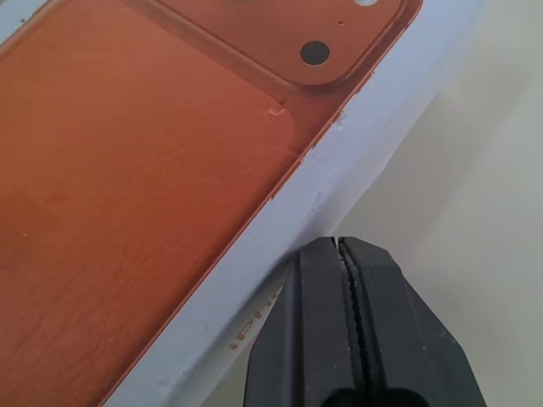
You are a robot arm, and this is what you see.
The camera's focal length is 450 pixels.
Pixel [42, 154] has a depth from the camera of 9.7 cm.
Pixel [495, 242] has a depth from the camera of 13.4 cm.
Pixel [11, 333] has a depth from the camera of 8.4 cm.
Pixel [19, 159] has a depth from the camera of 9.7 cm.
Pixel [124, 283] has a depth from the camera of 8.5 cm.
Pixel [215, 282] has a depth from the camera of 8.3 cm.
